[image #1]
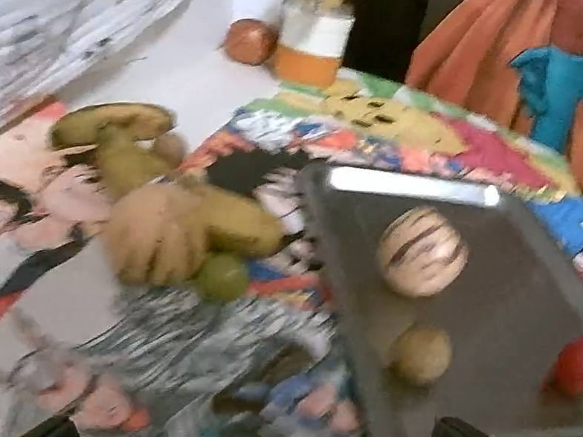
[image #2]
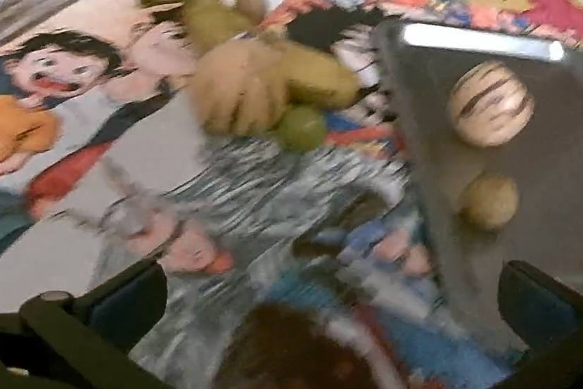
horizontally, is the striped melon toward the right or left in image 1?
Right.
